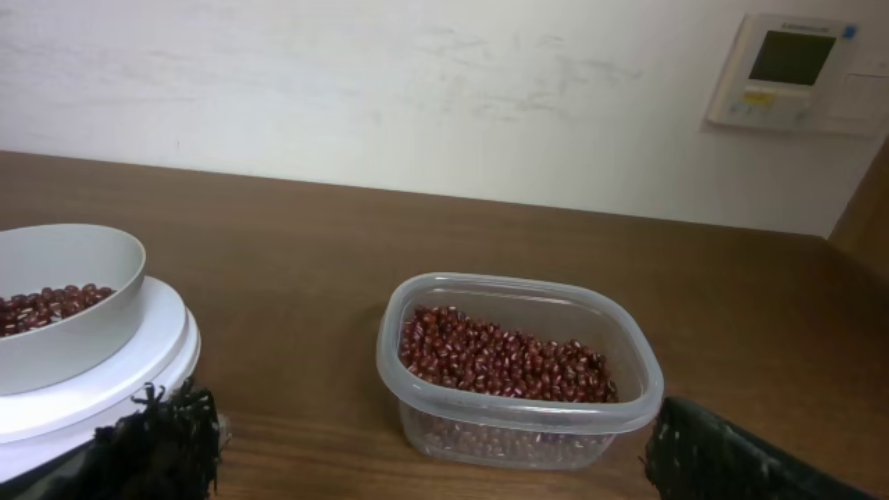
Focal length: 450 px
Tell me how much farther the gripper must advance to line up with the white bowl at (x=65, y=254). Measure in centimetres.
20.1
Sideways distance, fingertips to the white bowl at (x=65, y=254), in centimetres?
25.6 left
